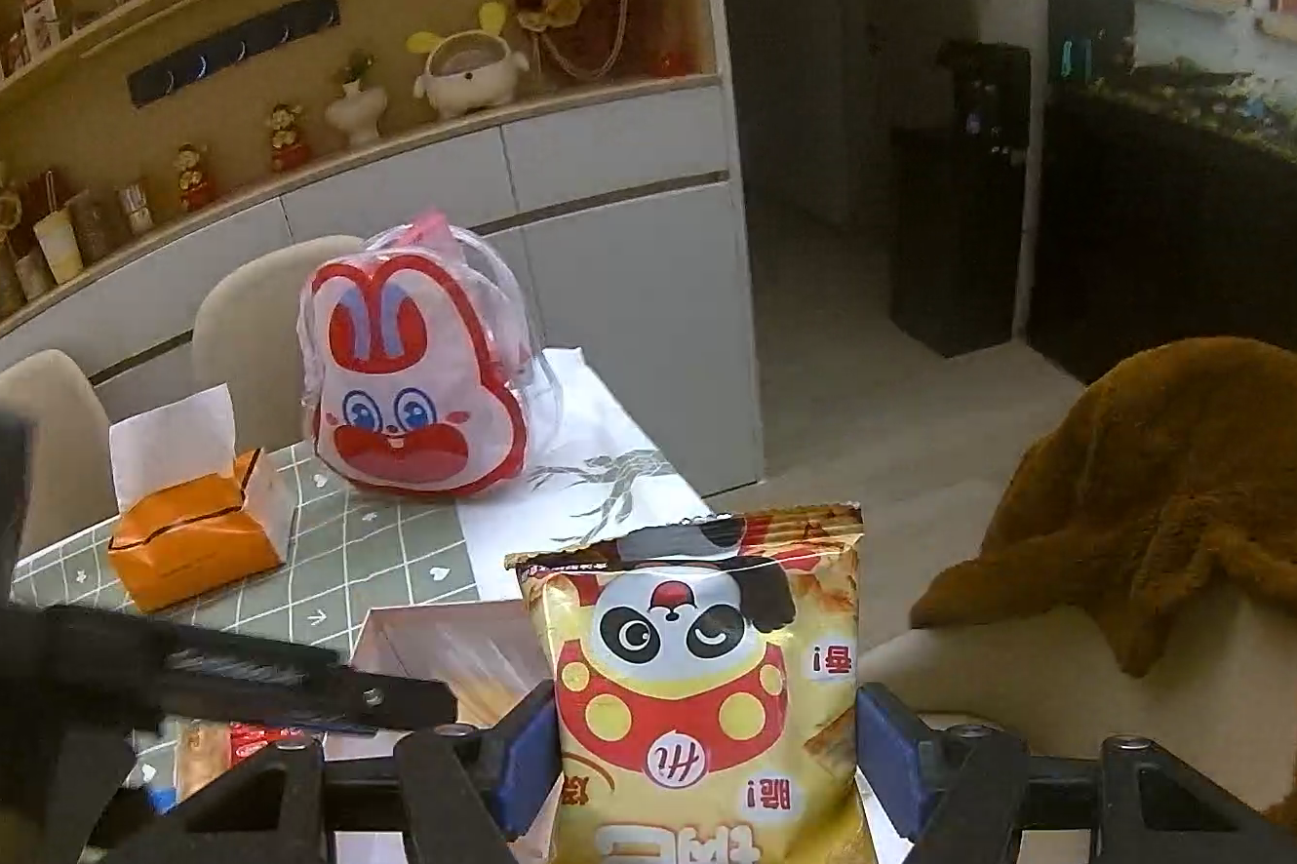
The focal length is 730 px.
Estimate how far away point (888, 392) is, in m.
2.126
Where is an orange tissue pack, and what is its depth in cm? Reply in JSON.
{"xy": [194, 529], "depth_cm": 48.3}
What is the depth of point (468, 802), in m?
0.074
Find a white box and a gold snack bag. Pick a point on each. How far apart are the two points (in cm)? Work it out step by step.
White box: pixel (428, 646), depth ≈ 40.2 cm
Gold snack bag: pixel (706, 704), depth ≈ 11.1 cm
Offset in the image plane ≈ 17.1 cm
Depth offset = 40.2 - 11.1 = 29.1 cm
Distance = √(offset in the image plane² + depth offset²) = √(17.1² + 29.1²) = 33.8 cm
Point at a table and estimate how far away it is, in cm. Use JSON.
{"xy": [389, 563], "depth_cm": 51.6}
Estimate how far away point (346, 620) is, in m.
0.475
